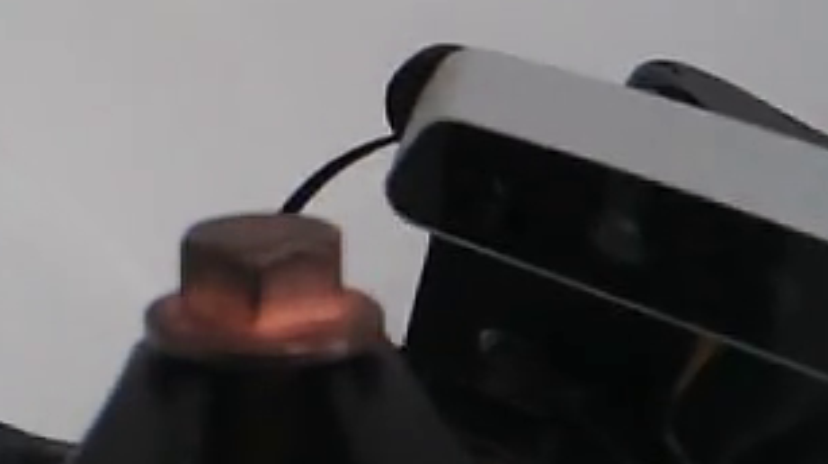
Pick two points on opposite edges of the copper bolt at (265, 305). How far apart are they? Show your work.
Physical size ≈ 1.2 cm
Endpoints: (265, 217), (265, 357)
Size in the image = 357 - 217 = 140 px
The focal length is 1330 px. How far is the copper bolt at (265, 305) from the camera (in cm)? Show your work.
Distance = focal length × physical size / size in the image = 1330 × 1.2 / 140 = 11.4 cm
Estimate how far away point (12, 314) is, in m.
0.642
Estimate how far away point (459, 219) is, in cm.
20.8
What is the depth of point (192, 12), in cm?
74.8
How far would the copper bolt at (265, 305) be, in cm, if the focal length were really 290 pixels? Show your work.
Distance = focal length × physical size / size in the image = 290 × 1.2 / 140 = 2.5 cm
